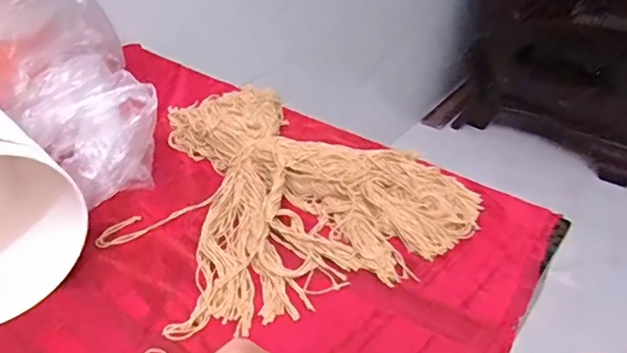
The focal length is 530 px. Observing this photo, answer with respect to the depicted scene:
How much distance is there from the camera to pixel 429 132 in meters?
2.446

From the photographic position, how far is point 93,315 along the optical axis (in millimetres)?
468

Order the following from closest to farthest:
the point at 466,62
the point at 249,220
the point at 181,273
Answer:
the point at 181,273, the point at 249,220, the point at 466,62

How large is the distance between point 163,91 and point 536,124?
5.681 ft

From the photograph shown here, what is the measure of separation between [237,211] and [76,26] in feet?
1.210

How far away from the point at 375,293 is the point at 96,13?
1.776ft

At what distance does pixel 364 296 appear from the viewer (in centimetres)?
49.6

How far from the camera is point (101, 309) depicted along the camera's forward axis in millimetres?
474

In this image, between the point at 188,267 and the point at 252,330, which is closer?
the point at 252,330

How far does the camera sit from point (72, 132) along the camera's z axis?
1.981 ft

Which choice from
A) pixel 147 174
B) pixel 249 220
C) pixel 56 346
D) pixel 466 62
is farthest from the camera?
pixel 466 62

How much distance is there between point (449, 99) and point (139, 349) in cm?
196.9

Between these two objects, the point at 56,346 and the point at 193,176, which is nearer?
the point at 56,346

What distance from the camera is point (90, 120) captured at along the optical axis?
59.7 centimetres

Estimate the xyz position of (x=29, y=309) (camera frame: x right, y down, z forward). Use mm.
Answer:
(-250, 117, 463)

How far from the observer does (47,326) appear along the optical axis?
17.89 inches

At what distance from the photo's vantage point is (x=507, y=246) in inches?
21.84

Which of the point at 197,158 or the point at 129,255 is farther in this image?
the point at 197,158

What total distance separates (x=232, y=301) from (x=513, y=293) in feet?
0.867

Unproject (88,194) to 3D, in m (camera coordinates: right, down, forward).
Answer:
(-0.246, 0.020, 0.574)

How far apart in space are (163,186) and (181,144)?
82mm

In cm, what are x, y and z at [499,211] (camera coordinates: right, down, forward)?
(20.3, 3.9, 58.4)

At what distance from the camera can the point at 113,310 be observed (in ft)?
1.556
